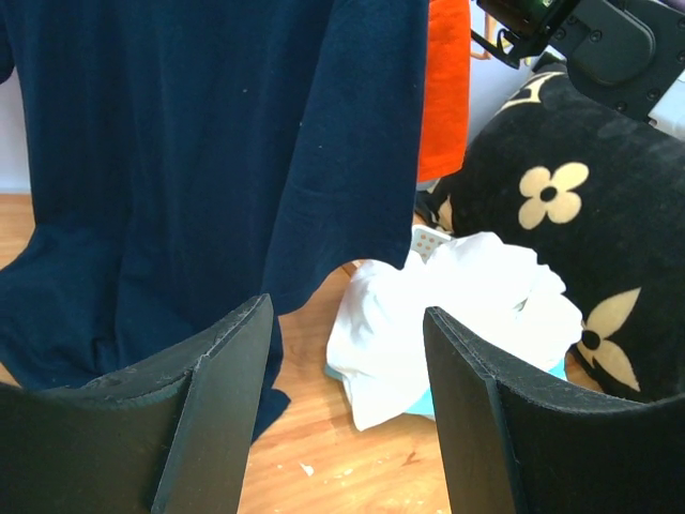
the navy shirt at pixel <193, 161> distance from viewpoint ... 13 in
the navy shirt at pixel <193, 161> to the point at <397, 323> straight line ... 10 in
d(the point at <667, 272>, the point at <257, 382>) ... 22 in
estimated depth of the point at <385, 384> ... 17 in
